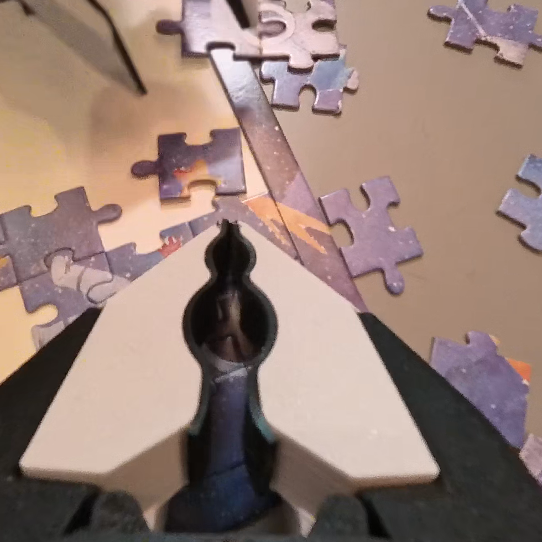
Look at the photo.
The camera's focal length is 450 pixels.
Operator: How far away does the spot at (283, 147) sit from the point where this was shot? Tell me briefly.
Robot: Depth: 6.6 inches.
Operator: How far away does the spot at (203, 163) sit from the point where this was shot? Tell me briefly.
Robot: Depth: 6.5 inches.
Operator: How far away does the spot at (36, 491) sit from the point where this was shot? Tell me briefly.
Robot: Depth: 2.3 inches.
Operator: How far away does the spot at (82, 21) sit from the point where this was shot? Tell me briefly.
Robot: Depth: 4.9 inches.
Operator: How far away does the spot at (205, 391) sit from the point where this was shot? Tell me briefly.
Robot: Depth: 3.0 inches.
